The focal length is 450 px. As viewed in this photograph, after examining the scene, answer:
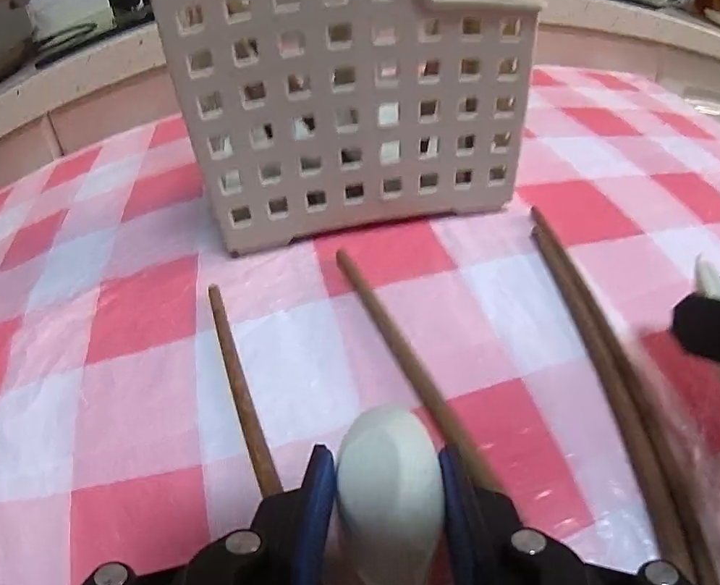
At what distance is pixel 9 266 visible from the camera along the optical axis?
0.785ft

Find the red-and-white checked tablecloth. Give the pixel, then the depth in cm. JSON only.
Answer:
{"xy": [25, 380], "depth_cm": 16.5}

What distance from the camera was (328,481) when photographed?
0.347ft

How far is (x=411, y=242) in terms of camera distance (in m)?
0.203

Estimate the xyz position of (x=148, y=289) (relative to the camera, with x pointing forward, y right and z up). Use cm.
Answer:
(19.8, -10.1, 0.4)

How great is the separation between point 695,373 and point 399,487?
0.424 feet

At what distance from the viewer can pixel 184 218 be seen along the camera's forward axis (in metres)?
0.239

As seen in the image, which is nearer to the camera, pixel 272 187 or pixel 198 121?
pixel 198 121

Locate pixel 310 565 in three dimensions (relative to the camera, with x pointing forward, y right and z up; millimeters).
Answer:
(74, -10, -52)

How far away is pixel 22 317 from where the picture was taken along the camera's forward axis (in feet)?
0.649

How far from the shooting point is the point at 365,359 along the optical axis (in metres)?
0.158

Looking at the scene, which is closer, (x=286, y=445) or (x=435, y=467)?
(x=435, y=467)

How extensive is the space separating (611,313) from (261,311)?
144mm

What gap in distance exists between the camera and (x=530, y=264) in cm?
18.7

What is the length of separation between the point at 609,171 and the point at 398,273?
172mm

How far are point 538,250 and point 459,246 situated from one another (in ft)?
0.121

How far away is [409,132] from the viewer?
0.582ft
